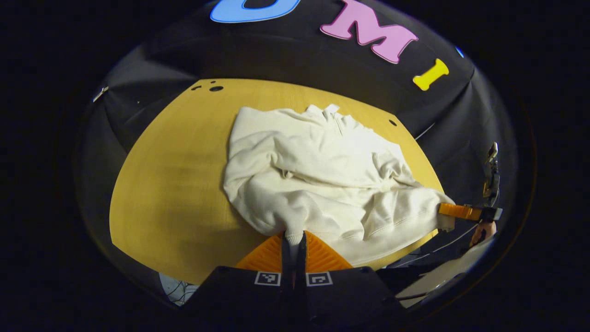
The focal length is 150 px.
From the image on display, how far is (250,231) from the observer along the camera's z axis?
0.20m

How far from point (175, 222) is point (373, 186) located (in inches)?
15.16

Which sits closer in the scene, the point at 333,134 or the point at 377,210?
the point at 377,210

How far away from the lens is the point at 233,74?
0.44 meters

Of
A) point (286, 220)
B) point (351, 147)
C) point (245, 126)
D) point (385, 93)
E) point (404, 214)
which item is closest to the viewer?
point (286, 220)

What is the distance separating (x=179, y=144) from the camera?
0.838 ft

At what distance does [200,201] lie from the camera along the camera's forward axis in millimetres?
206

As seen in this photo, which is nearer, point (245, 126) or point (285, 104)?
point (245, 126)

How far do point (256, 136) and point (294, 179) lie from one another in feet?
0.39

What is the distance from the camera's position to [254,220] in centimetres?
17.2

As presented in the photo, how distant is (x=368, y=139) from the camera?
0.40 m

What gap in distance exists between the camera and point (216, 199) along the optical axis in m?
0.22

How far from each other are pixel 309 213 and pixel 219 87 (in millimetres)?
562

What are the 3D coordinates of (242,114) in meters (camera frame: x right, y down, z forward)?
(-0.120, -0.147, 0.304)

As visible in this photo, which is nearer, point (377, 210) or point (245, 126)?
point (377, 210)

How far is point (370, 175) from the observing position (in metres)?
0.29

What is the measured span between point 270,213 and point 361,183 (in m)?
0.20

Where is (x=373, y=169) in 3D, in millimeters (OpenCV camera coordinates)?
(189, -2, 316)

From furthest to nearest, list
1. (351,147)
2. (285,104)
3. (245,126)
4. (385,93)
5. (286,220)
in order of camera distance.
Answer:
1. (385,93)
2. (285,104)
3. (351,147)
4. (245,126)
5. (286,220)

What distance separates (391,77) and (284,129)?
56.6 centimetres

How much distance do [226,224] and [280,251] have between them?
0.14 m

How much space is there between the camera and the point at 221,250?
0.17 meters

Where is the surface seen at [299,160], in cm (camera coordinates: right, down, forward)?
(1.0, -2.1, 25.3)
